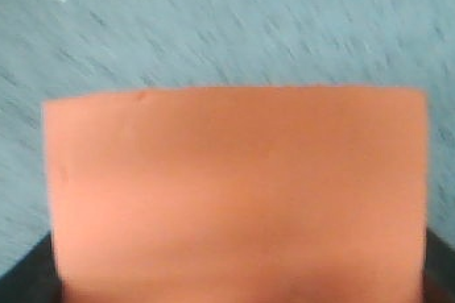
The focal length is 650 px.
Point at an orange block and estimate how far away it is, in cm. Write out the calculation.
Location: (239, 225)
Endpoints: (60, 271), (421, 271)
Apparent size = 421 - 60 = 361 px
Actual size ≈ 5.1 cm
Distance = focal length * actual size / apparent size = 650 * 5.1 / 361 = 9.2 cm
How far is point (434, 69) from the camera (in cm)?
25.1
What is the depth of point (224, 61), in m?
0.25
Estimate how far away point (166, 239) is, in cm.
8.9
